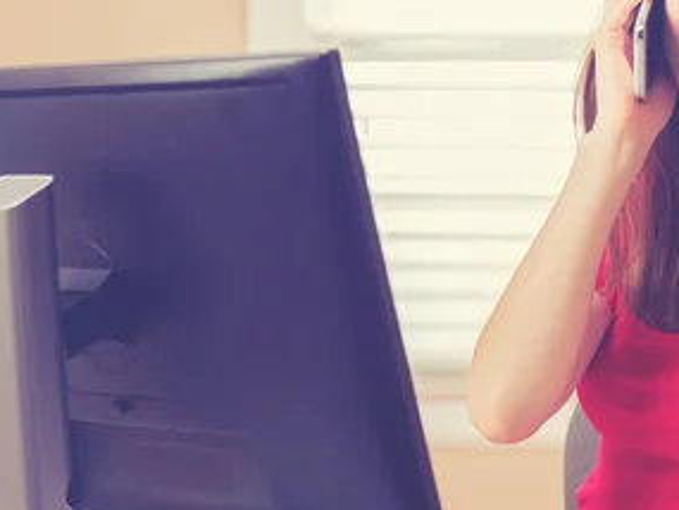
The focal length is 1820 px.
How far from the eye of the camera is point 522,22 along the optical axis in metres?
3.73

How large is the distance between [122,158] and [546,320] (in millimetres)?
661

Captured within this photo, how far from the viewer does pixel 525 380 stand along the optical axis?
173 centimetres

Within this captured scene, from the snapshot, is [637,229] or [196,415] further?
[637,229]

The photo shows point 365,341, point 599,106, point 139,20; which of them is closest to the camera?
point 365,341

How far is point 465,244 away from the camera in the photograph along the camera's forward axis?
12.3 ft

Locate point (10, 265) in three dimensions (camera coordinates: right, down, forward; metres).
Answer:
(-0.20, 0.01, 1.13)

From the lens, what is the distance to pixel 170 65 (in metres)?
1.11

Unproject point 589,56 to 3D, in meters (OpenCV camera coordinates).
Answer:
(0.25, -0.20, 1.82)

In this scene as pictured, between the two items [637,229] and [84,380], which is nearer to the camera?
[84,380]

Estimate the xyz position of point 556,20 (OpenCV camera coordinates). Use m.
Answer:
(0.45, -0.48, 3.73)

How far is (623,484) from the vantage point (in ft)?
5.54

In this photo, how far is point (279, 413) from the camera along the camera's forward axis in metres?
1.14

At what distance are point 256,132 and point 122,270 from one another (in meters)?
0.16

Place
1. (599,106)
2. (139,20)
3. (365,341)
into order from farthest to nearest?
(139,20) → (599,106) → (365,341)

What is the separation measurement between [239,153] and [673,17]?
2.47 ft

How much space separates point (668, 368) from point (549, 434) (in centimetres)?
213

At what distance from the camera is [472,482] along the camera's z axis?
3788 millimetres

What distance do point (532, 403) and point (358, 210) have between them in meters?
0.71

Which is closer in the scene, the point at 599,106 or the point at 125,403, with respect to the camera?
the point at 125,403

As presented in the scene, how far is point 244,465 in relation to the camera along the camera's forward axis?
3.89 ft

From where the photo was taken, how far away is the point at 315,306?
1088mm

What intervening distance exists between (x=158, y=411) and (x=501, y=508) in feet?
8.72
